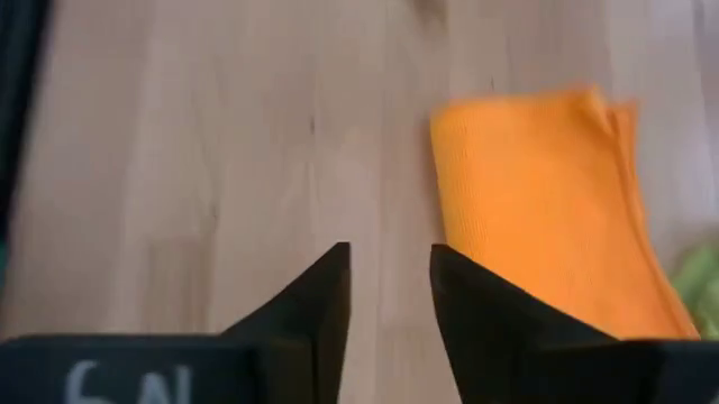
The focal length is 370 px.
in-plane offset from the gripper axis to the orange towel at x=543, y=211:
4.3 inches to the right / 1.3 inches down.
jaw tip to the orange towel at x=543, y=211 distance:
6.7 inches.
